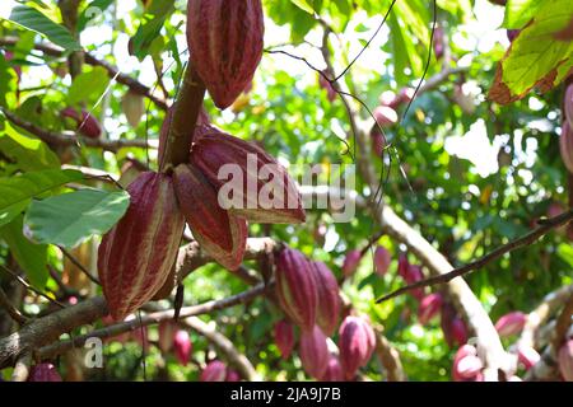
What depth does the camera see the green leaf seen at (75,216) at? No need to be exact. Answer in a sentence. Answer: The depth is 4 feet.
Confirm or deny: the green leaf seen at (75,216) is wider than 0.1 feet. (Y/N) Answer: Y
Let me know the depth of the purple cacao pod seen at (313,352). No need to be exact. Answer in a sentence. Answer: The camera is 8 feet from the purple cacao pod seen at (313,352).
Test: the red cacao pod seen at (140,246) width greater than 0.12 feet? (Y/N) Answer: Y
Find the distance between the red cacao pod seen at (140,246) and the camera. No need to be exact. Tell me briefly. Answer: Close to 4 feet.
